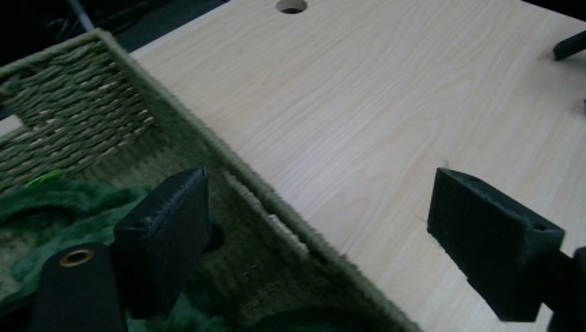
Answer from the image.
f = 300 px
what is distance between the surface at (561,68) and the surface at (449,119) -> ~191 millimetres
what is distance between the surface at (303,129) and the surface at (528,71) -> ~306 millimetres
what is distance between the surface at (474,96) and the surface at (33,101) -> ~438 millimetres
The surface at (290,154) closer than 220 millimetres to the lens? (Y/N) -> N
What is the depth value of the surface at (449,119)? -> ~334 millimetres
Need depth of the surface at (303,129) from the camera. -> ~328 millimetres
